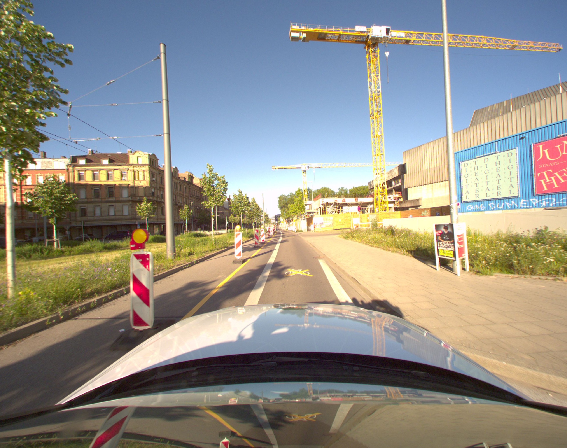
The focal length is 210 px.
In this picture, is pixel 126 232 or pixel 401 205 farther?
pixel 401 205

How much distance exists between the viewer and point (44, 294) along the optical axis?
379cm

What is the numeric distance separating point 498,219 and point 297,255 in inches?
346

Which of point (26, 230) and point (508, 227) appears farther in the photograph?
point (26, 230)

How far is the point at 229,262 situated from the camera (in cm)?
911

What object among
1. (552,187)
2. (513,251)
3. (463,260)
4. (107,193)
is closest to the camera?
(513,251)

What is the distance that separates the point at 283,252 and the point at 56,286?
29.3 feet

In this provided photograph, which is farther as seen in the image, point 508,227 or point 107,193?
point 107,193

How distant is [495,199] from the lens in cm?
2045

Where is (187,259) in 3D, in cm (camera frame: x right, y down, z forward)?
(-457, 164, 970)

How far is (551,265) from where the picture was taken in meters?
4.89

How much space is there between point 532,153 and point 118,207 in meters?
65.5

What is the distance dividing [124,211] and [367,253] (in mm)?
55414

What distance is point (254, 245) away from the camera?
646 inches

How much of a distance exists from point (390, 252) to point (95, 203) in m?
59.9

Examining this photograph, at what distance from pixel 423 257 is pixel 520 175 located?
20.3 metres

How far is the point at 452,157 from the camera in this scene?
5454mm

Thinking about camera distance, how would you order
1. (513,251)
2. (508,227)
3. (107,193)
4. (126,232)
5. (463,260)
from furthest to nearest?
(107,193), (126,232), (508,227), (463,260), (513,251)

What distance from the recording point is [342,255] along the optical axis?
372 inches

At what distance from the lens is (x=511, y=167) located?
19.3 metres

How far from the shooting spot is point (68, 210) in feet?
52.8

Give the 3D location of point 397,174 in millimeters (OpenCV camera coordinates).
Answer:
(29963, -13073, 57823)

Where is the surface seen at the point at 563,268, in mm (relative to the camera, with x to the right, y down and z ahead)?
(5657, 931, 4352)
